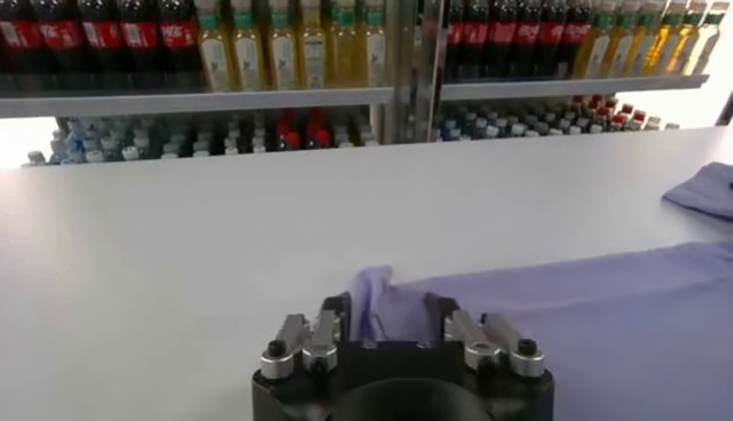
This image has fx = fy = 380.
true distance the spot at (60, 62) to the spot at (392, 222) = 849 mm
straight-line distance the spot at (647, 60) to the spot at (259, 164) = 1202 mm
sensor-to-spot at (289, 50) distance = 843 mm
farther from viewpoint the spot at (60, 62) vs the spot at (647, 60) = the spot at (647, 60)
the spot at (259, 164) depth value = 378 mm
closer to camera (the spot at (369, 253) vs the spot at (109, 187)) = the spot at (369, 253)
